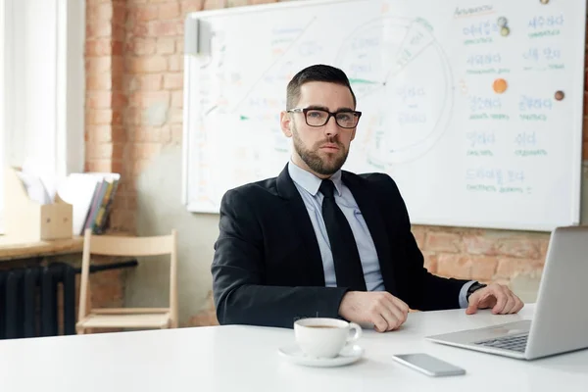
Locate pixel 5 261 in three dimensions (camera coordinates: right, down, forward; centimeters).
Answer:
(-143, 32, 355)

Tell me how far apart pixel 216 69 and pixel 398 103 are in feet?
3.56

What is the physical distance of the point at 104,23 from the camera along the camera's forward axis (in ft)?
13.3

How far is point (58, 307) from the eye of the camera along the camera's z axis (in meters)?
3.82

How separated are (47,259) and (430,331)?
2.78 metres

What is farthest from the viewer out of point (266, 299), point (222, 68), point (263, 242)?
point (222, 68)

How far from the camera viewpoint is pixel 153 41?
407 centimetres

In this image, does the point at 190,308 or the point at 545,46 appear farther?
the point at 190,308

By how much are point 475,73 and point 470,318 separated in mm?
1682

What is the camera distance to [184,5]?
398 centimetres

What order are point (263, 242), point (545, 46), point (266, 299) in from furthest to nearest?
point (545, 46), point (263, 242), point (266, 299)

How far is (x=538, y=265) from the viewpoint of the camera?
9.95 feet

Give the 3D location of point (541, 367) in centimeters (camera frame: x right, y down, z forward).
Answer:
(43, 30, 124)

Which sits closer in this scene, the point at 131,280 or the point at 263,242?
the point at 263,242

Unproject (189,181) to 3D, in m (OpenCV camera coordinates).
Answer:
(-0.58, -0.08, 3.96)

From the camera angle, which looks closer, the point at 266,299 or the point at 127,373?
the point at 127,373

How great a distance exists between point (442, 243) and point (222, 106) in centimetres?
140

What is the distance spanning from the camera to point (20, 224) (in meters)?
3.63

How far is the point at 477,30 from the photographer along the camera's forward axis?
312 cm

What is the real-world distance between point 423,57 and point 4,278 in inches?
88.0

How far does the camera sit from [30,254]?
3.48 metres

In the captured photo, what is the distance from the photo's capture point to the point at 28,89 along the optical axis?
159 inches

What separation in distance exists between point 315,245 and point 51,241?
83.5 inches
